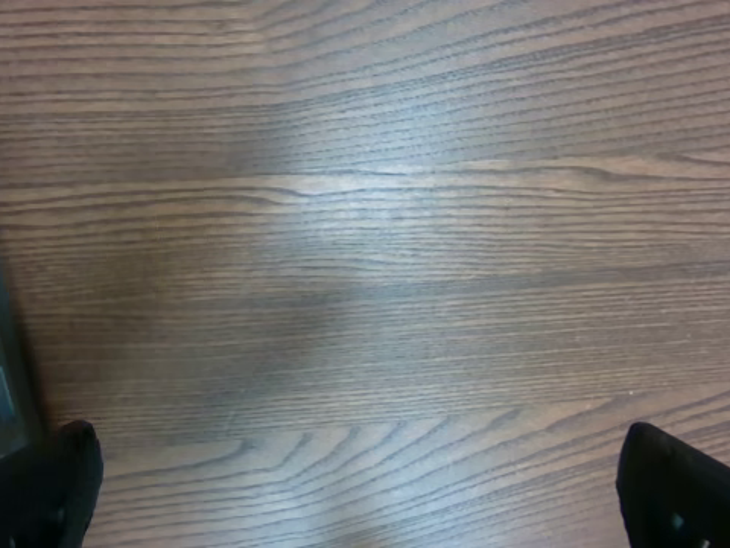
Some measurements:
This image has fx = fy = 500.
1. At what distance from the camera does the surface at [253, 422] appear? Tell me briefly.
Roughly 306 millimetres from the viewpoint.
2. What depth does the camera see the surface at [368, 484] at? Tell me briefly.
Looks like 323 millimetres.
3. what depth is the surface at [656, 477] at
Tell me briefly.
Maybe 77 millimetres.
4. How long would a straight line from the surface at [453, 203] to the surface at [656, 477] be? Answer in a sentence.
The distance is about 244 millimetres.
5. ok so the surface at [654, 332] and the surface at [265, 198], which one is further away from the camera in this shot
Tell me briefly.
Probably the surface at [654, 332].
